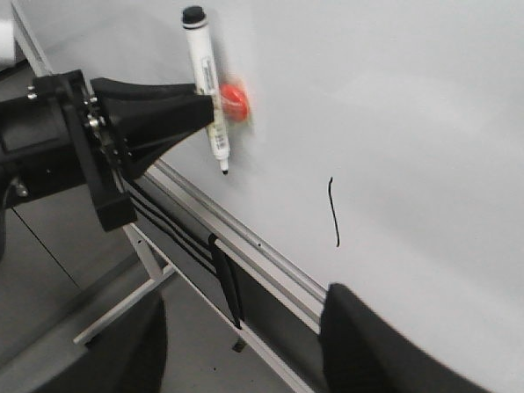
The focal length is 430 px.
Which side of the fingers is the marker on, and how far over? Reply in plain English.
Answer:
With respect to the gripper tips, the lateral displacement of the marker is 28 millimeters to the left.
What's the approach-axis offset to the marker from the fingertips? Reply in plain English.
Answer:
Looking down the gripper's axis, the fingertips are behind the marker by 176 millimeters.
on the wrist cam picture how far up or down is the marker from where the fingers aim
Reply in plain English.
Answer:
In the eye-in-hand camera, the up/down gap between the gripper's aim and the marker is 80 millimeters up.
